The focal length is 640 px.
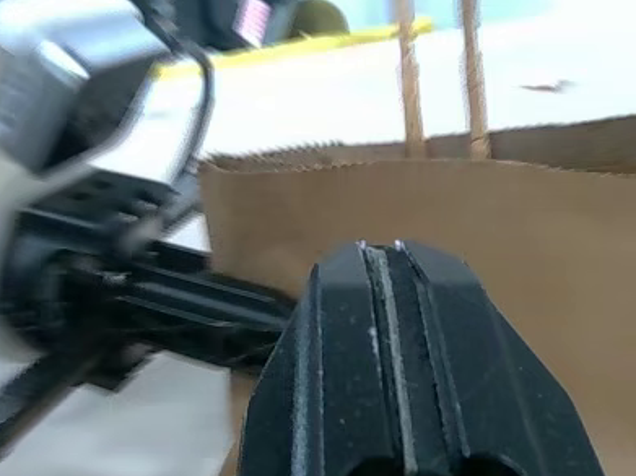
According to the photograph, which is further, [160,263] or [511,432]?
[160,263]

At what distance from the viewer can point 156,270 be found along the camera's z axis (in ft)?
0.582

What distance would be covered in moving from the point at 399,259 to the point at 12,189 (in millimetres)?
121

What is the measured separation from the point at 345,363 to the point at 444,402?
0.034 ft

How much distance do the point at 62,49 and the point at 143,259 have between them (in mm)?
63

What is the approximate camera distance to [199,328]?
16.2 centimetres

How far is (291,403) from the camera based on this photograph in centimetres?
6.5

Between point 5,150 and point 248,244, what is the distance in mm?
64

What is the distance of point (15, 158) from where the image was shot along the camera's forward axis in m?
0.156

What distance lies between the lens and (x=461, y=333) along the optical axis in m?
0.069

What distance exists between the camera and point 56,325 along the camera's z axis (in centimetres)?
17.5

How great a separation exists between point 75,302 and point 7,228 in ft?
0.088

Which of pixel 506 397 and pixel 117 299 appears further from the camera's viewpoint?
pixel 117 299

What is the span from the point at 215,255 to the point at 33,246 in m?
0.050

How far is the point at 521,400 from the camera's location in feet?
0.211

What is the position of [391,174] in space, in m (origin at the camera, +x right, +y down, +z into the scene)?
(0.017, -0.014, 0.146)

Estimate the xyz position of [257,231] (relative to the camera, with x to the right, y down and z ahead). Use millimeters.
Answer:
(-15, -2, 159)

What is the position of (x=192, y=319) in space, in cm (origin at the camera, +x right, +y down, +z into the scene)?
(-3.1, 2.0, 16.2)

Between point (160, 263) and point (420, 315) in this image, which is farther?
point (160, 263)

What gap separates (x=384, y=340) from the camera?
2.71 inches

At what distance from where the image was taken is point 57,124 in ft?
0.487
